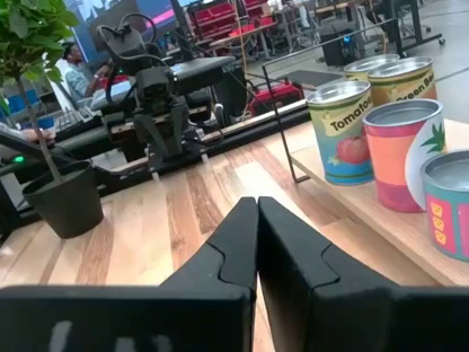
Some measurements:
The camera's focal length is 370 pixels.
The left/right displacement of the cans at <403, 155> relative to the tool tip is 14 cm right.
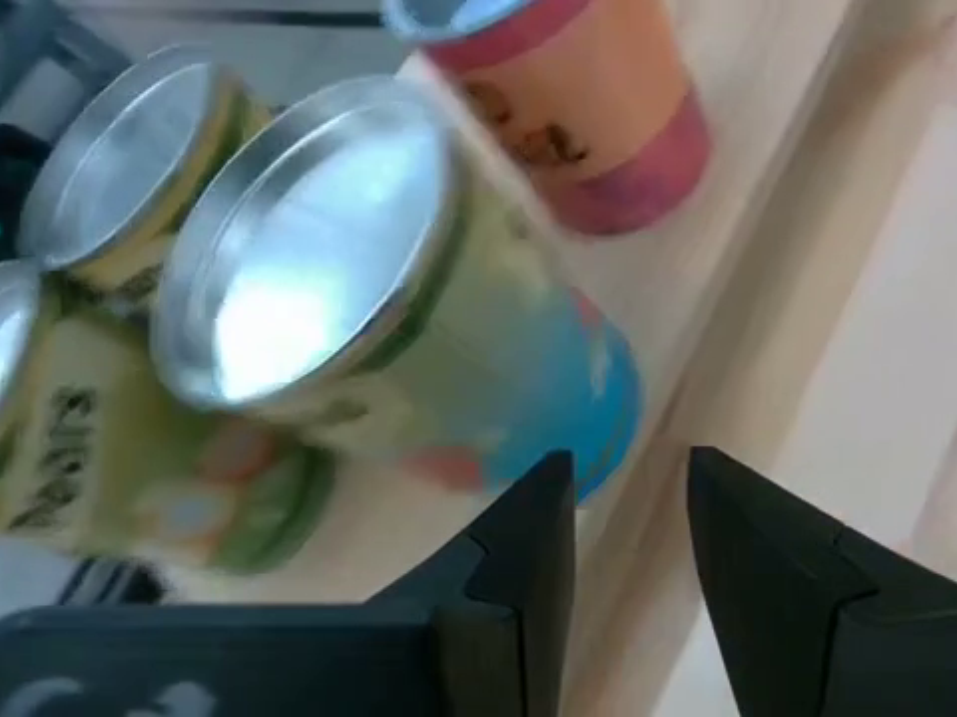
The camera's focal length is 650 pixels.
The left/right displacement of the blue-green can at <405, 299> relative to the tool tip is 4 cm left.
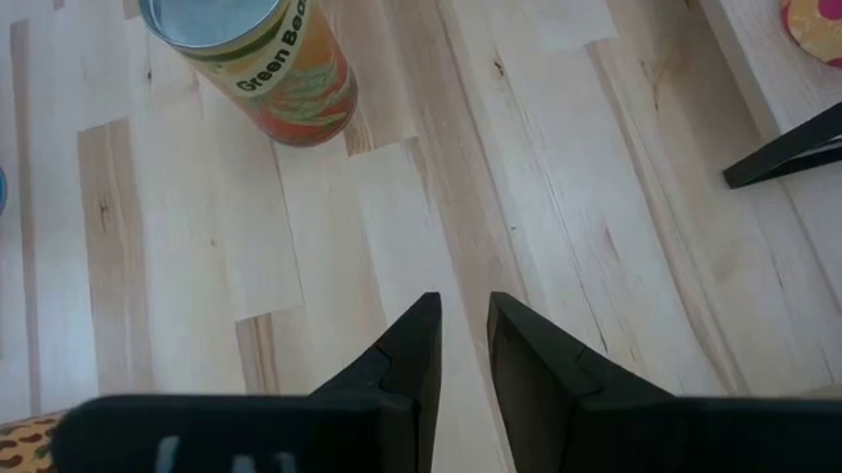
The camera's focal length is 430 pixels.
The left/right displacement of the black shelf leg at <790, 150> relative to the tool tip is 15 cm right.
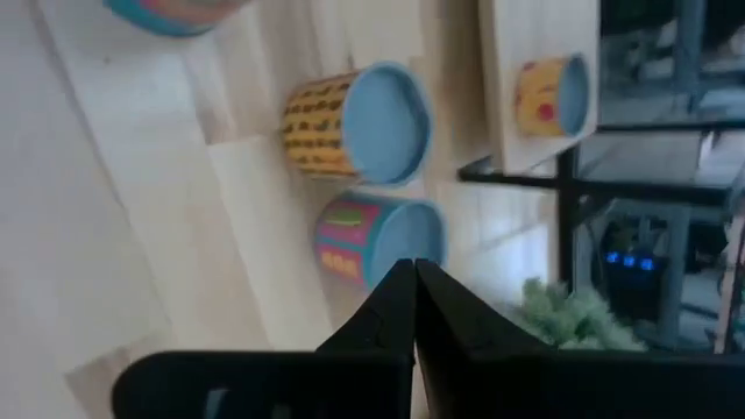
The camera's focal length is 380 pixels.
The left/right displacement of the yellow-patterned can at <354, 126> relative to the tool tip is 2 cm left.
